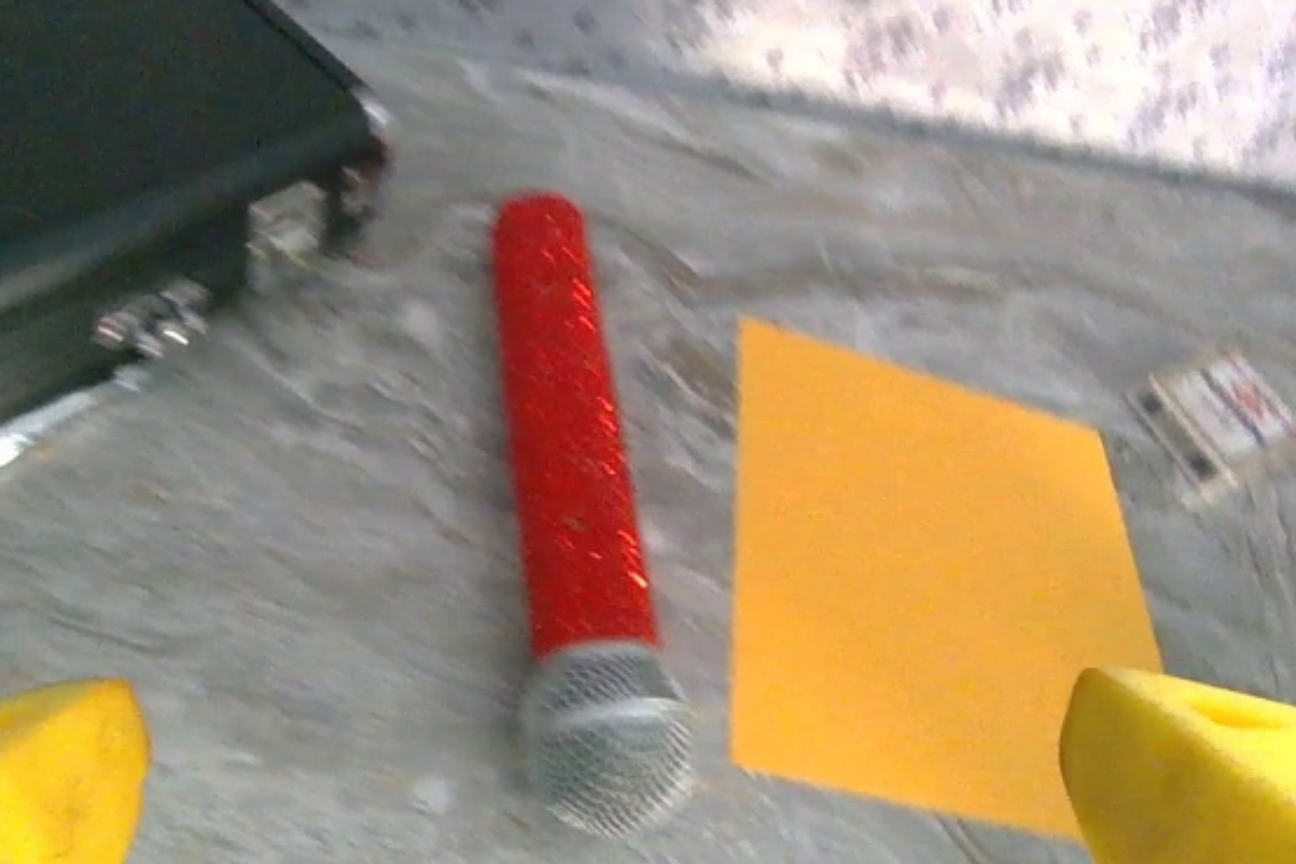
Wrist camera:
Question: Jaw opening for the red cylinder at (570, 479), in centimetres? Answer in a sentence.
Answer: For the red cylinder at (570, 479), the width is 3.7 cm.

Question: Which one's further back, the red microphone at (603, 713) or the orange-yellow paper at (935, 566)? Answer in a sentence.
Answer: Comparing how far the red microphone at (603, 713) and the orange-yellow paper at (935, 566) are from the camera, the farther is the orange-yellow paper.

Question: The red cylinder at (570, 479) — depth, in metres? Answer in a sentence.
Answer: The distance from the camera to the red cylinder at (570, 479) is 0.294 m.

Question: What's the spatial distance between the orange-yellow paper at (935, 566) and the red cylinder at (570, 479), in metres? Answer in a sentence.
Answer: From the orange-yellow paper at (935, 566) to the red cylinder at (570, 479) it is 0.172 m.

